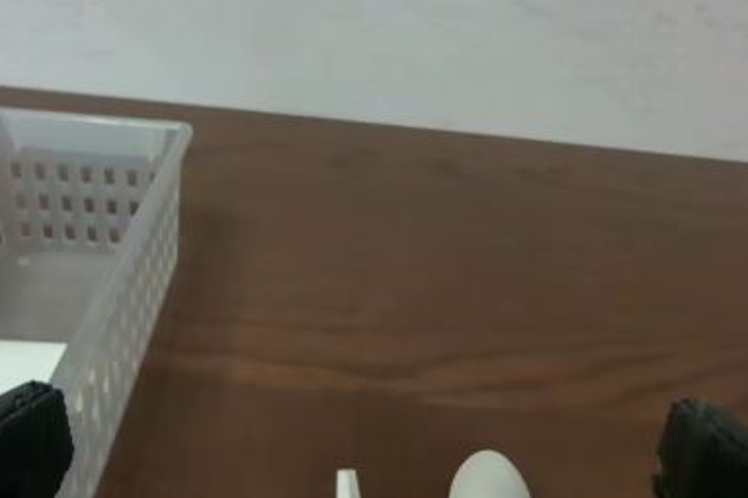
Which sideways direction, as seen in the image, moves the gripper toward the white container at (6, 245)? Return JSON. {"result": "left"}
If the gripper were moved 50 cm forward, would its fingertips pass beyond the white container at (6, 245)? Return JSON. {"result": true}
